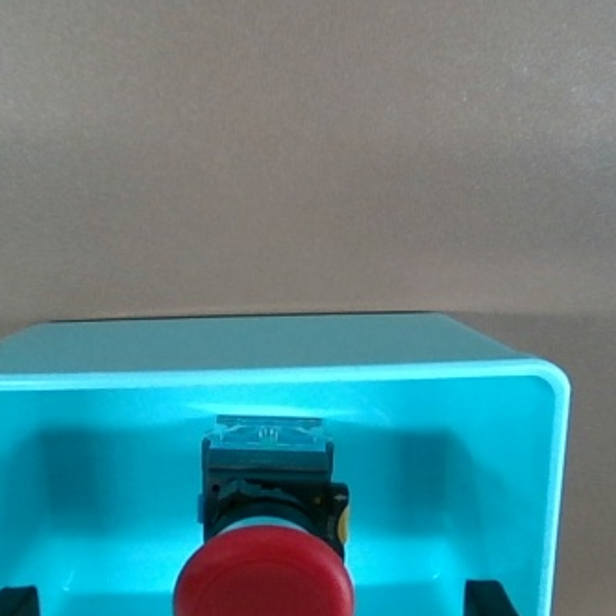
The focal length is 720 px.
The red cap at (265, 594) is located 0.019m from the end effector's fingertips.
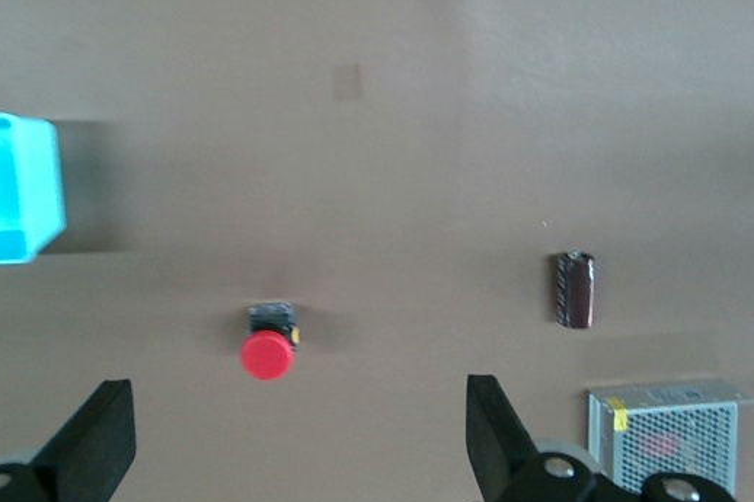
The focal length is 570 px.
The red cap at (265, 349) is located 0.268m from the end effector's fingertips.
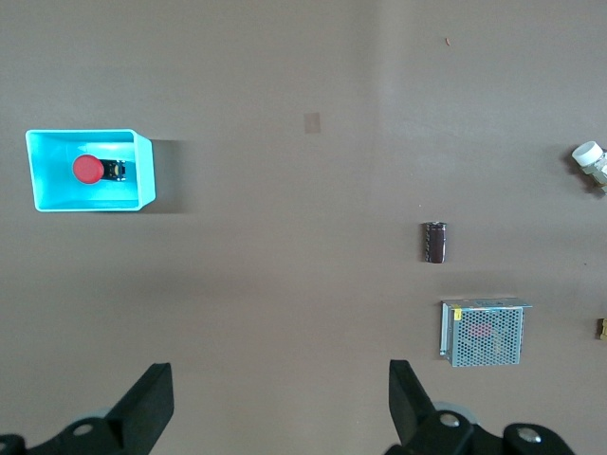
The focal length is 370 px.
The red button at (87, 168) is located 0.448m from the end effector's fingertips.
